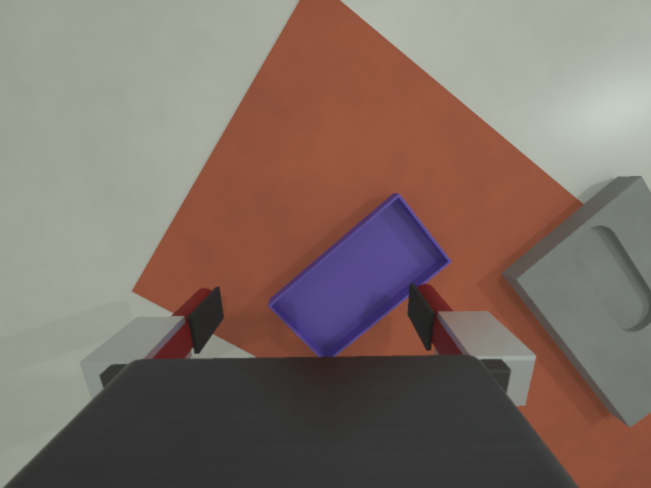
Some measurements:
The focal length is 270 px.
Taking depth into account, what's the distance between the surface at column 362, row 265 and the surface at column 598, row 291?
7.1 inches
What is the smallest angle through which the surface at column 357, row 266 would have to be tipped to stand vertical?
90 degrees
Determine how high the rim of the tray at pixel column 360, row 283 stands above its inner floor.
0.4 inches
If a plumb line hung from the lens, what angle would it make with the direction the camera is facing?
12 degrees
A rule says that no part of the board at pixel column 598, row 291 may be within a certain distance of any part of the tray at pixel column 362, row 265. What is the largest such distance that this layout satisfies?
1.9 inches
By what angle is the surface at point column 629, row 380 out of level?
0 degrees
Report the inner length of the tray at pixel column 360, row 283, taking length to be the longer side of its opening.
4.4 inches
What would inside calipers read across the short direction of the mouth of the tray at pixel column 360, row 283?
2.3 inches
